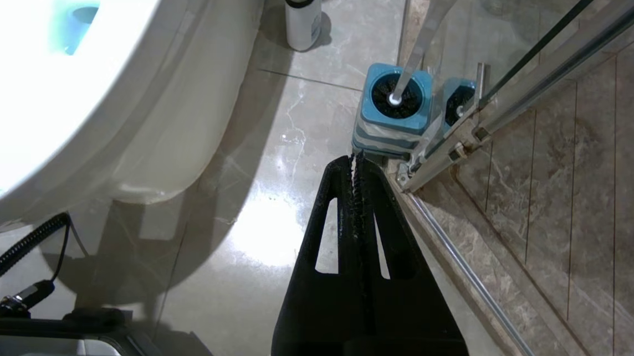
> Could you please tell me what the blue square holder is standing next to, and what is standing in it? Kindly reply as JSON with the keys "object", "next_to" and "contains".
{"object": "blue square holder", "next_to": "glass panel", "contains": "brush with a pale handle"}
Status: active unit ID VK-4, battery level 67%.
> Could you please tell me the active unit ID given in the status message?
The active unit ID is VK-4.
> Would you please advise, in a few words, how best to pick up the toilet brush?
Grip the handle, lift straight up.
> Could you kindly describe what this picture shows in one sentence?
A black gripper points down at a shiny tiled bathroom floor, with a white toilet on the left and a blue brush holder beside a glass panel.
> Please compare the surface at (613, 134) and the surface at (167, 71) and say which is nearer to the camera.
surface at (167, 71)
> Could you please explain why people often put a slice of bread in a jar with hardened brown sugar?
The sugar absorbs moisture from the bread, which softens it again.
